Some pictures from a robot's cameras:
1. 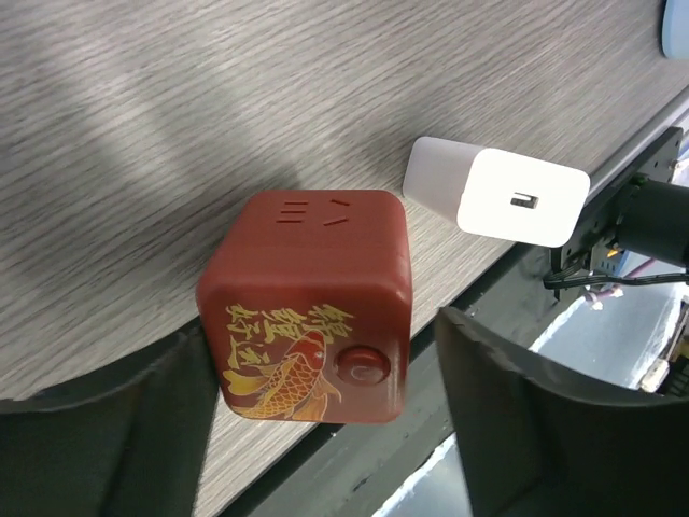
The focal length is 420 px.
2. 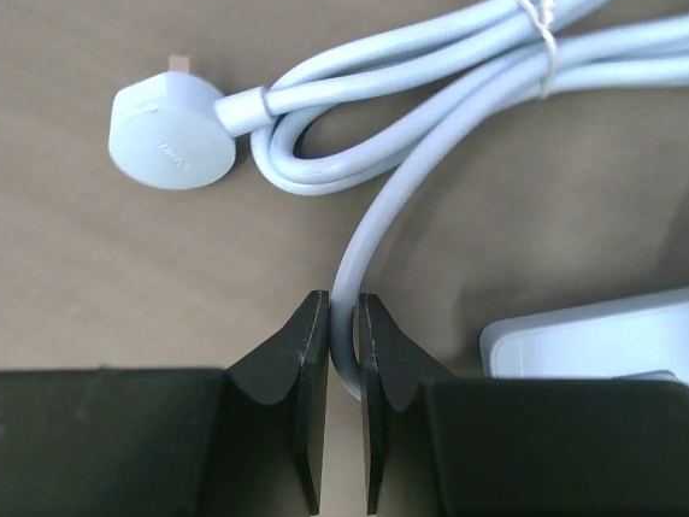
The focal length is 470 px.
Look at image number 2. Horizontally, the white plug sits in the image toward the left.
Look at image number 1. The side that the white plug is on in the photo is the right.
